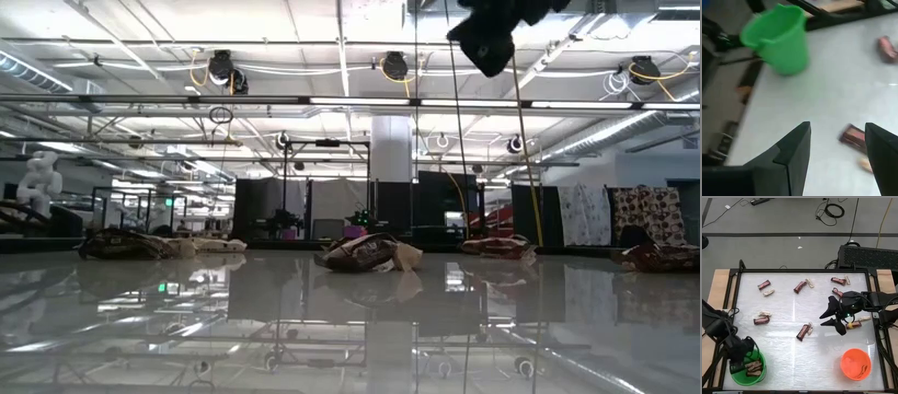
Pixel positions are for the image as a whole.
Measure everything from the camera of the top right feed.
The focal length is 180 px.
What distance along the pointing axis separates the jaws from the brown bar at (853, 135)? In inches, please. Approx. 7 inches
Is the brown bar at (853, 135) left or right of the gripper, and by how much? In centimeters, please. Right: 5 centimeters
